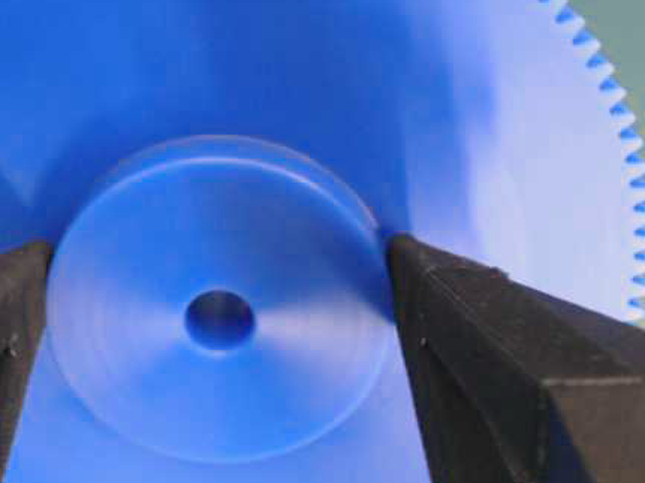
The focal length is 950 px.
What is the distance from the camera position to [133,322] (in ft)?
0.536

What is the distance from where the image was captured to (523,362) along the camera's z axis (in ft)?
0.343

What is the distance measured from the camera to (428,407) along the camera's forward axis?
141mm

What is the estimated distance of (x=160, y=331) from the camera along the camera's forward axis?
0.540 feet

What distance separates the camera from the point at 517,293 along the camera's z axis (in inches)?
5.02

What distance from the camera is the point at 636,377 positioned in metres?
0.100

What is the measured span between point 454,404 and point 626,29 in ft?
0.521

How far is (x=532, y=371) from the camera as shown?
0.334 ft

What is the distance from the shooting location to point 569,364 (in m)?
0.104

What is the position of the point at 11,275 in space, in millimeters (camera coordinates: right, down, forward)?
(-46, 5, 139)

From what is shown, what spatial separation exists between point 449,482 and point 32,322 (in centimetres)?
6.9

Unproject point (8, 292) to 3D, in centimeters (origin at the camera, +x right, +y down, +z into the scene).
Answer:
(-4.6, 0.8, 13.8)

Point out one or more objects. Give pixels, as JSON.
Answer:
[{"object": "blue gear", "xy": [222, 171]}]
